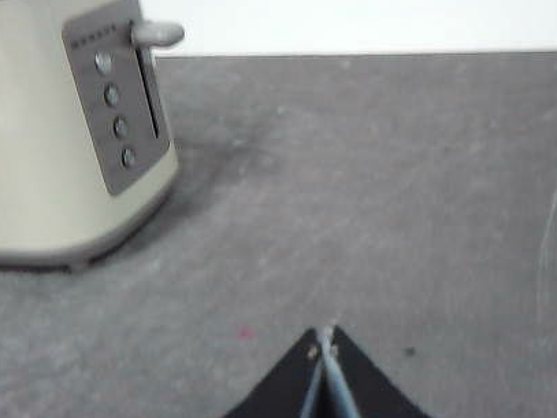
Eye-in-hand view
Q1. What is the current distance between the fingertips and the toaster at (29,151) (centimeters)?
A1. 28.4

